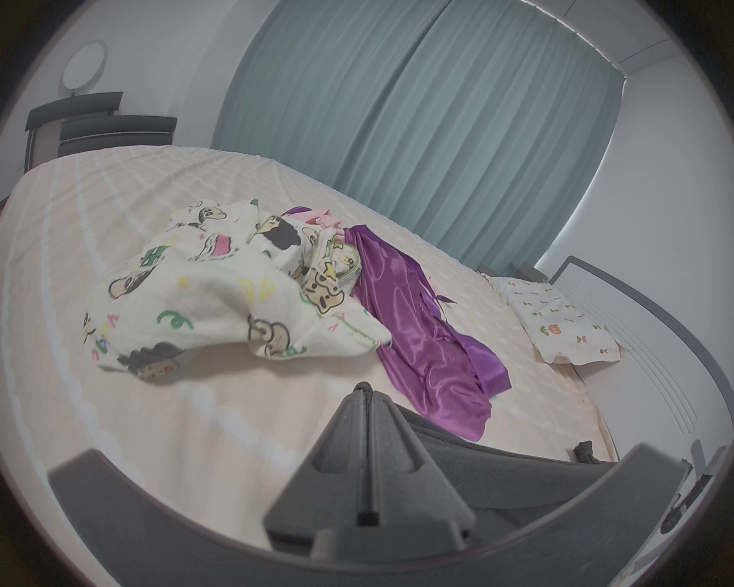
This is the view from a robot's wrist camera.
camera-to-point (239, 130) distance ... 1233 millimeters
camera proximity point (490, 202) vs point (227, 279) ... point (227, 279)
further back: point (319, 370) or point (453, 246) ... point (453, 246)
